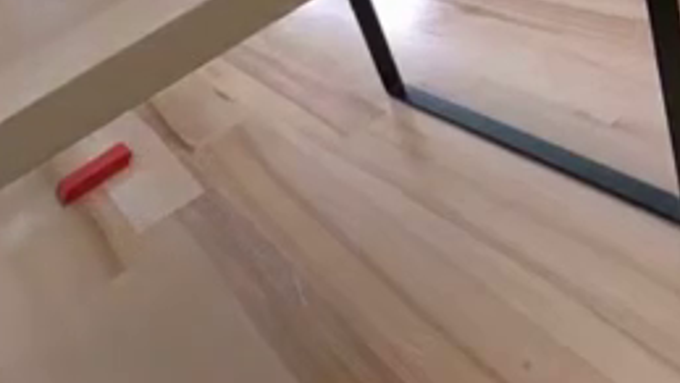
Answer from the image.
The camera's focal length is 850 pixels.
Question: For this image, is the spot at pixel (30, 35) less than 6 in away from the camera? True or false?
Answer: false

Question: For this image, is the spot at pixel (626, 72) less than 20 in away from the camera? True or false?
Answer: true

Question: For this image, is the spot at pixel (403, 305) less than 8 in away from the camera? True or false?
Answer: false

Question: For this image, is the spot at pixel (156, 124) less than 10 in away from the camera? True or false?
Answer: false

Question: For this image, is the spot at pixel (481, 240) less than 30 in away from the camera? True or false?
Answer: true

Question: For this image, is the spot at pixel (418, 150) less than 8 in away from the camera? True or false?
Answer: false

